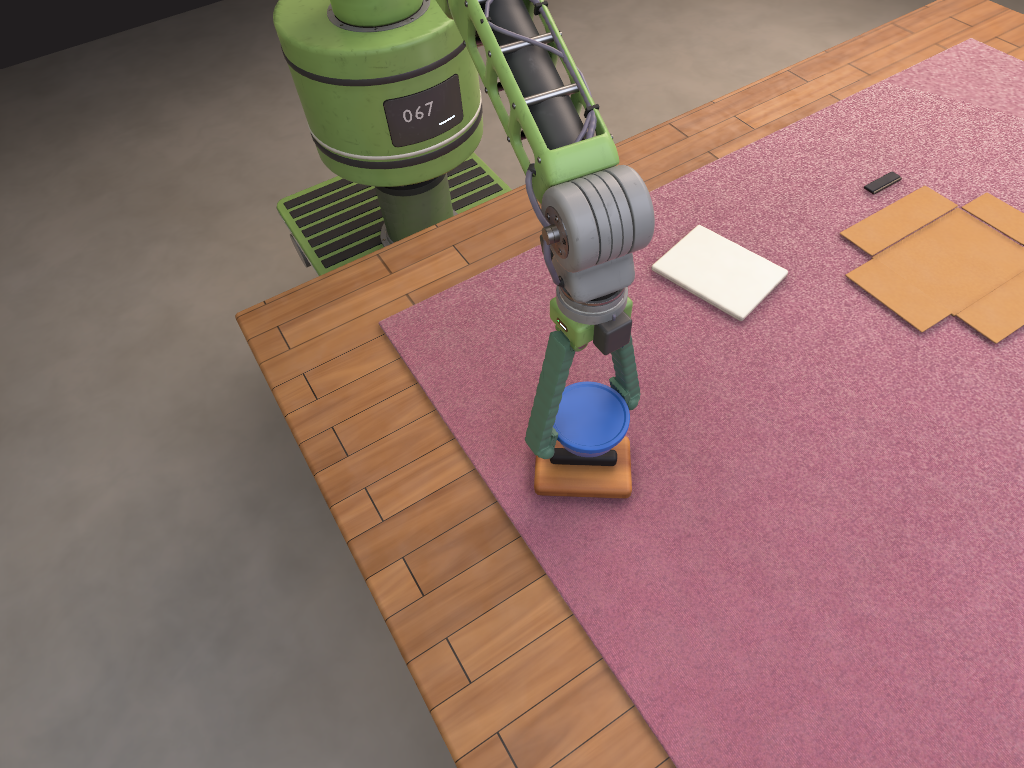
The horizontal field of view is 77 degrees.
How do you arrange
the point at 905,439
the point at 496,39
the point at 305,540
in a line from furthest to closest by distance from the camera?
the point at 305,540 > the point at 905,439 > the point at 496,39

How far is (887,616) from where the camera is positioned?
2.507ft

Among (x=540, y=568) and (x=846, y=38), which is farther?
(x=846, y=38)

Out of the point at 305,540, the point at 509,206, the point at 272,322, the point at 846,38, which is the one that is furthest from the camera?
the point at 846,38

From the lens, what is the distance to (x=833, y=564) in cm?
80.3

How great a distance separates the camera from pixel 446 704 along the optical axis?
74.2cm

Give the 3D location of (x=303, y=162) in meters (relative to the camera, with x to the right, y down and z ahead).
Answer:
(-0.834, -0.886, 2.590)

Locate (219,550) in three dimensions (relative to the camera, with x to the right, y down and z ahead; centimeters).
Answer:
(-74.8, 42.6, 165.5)

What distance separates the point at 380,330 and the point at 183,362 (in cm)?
124.6

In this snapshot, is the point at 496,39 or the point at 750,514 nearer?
the point at 496,39

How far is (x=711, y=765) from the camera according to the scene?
68.8 centimetres

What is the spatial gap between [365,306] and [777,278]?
2.265 ft

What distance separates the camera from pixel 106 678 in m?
1.490

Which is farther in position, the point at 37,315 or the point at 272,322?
the point at 37,315

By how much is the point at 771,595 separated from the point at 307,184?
7.514 feet

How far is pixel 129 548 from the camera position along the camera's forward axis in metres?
1.672

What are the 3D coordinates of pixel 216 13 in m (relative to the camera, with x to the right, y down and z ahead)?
(-1.543, -1.935, 3.382)

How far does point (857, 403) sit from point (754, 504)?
0.236m

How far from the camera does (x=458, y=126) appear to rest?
119.4cm

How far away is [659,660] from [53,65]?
3.887 metres

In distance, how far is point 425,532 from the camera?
0.865 metres

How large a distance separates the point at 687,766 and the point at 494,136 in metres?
2.404

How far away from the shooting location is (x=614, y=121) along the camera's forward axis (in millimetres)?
2633
